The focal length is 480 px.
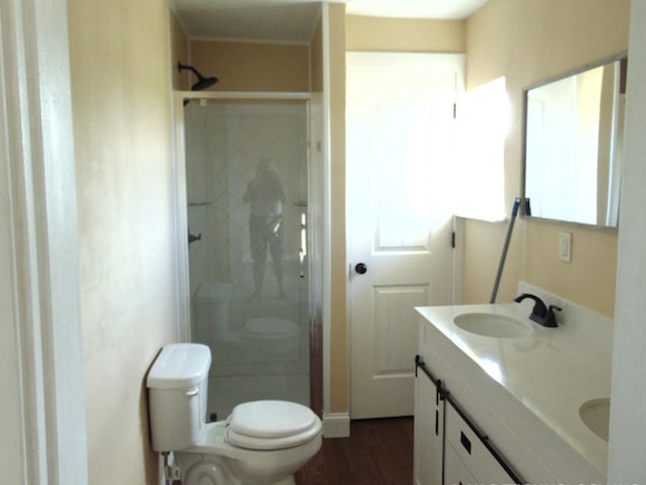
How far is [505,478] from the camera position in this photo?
4.32ft

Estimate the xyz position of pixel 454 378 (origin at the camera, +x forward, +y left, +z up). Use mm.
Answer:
(1721, -469, -486)

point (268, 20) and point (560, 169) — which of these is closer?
point (560, 169)

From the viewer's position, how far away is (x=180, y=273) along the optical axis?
269 centimetres

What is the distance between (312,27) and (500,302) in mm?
1970

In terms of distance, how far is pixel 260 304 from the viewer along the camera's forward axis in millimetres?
3076

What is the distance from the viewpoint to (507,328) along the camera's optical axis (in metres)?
1.99

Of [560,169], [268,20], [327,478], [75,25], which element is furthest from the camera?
[268,20]

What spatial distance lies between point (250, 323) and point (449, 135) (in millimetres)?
1696

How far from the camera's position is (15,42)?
0.57 meters

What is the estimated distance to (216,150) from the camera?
2.95m

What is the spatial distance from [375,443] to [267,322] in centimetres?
97

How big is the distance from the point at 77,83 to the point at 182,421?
4.31ft

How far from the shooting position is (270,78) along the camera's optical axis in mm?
3288

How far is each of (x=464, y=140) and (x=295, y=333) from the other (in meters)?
1.58

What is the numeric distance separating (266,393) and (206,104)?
6.03ft

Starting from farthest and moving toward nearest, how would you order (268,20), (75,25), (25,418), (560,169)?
(268,20)
(560,169)
(75,25)
(25,418)

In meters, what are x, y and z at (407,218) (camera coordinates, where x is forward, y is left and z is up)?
(2.87, -0.51, 0.14)

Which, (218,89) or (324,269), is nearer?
(324,269)

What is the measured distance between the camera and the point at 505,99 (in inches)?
91.3

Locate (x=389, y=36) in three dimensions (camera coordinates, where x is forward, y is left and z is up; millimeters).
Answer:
(2761, -385, 1191)

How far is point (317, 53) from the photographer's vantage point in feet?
9.55
